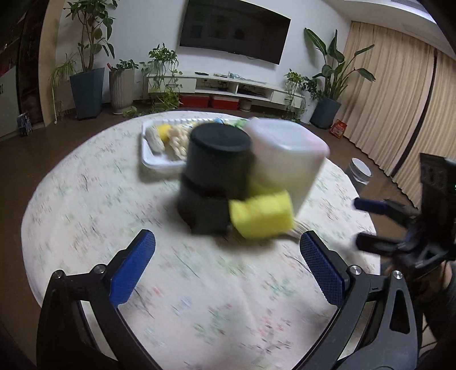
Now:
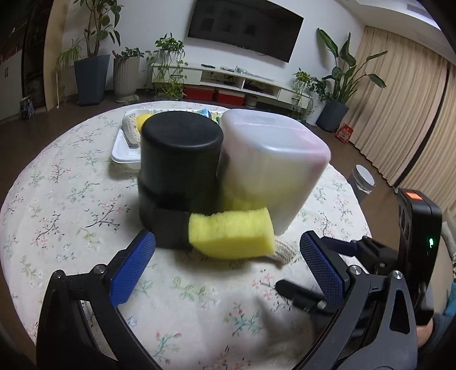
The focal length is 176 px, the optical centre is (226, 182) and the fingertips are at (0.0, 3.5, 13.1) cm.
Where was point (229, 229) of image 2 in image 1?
[263, 209]
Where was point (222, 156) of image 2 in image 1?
[249, 156]
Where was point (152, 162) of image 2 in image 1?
[199, 162]
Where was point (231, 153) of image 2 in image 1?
[257, 153]
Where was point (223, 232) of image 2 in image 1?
[259, 211]
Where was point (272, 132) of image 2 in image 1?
[285, 135]
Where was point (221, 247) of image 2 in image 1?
[255, 226]
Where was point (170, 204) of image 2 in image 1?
[214, 195]
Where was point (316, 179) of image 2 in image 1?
[318, 170]
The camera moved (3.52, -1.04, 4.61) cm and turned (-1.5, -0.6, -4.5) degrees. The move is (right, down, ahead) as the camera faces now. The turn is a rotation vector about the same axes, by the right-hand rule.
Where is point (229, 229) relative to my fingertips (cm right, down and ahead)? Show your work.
In image 1: (263, 209)
Lens distortion: small
Corrected for the turn = (263, 209) rotated by (1.5, 0.6, 4.5) degrees = (263, 207)
Disparity in x = 263 - 229 = 34 px
Pixels from centre = 263 - 226 = 37 px
Depth = (focal length * move right - pixels from centre * move ahead) / disparity = (176 * 3.52 - 37 * 4.61) / 34 = (619.52 - 170.57) / 34 = 448.95 / 34 = 13.2 cm
Right of the camera ~ 0.2 cm
Down from the camera ~ 3.7 cm
Offset = (right, down, depth) - fingertips = (0.2, 3.7, 13.2) - (0.0, 3.5, 13.1) = (0.2, 0.2, 0.1) cm
Between the fingers? yes
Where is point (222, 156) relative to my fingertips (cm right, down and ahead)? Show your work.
In image 1: (249, 156)
Lens distortion: small
Corrected for the turn = (249, 156) rotated by (1.5, 0.6, 4.5) degrees = (253, 153)
Disparity in x = 253 - 222 = 31 px
Pixels from centre = 253 - 226 = 27 px
Depth = (focal length * move right - pixels from centre * move ahead) / disparity = (176 * 3.52 - 27 * 4.61) / 31 = (619.52 - 124.47) / 31 = 495.05 / 31 = 16.0 cm
Right of the camera = (x - centre x) * depth / focal length = (222 - 226) * 16.0 / 176 = -0.4 cm
Down from the camera = (y - centre y) * depth / focal length = (156 - 182) * 16.0 / 176 = -2.4 cm
Offset = (right, down, depth) - fingertips = (-0.4, -2.4, 16.0) - (0.0, 3.5, 13.1) = (-0.4, -5.9, 2.9) cm
Between the fingers? no
